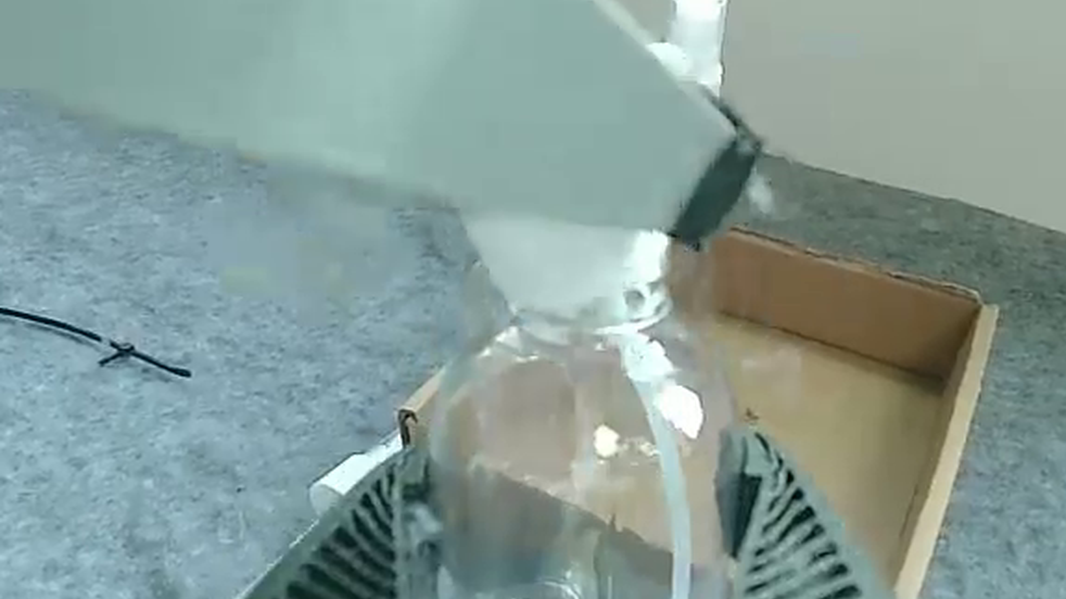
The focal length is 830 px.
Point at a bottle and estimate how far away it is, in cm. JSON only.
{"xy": [579, 421], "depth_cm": 10.5}
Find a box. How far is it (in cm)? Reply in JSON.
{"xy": [855, 360], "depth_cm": 34.2}
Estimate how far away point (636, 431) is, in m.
0.106
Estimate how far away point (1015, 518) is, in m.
0.281
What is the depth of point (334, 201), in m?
0.440
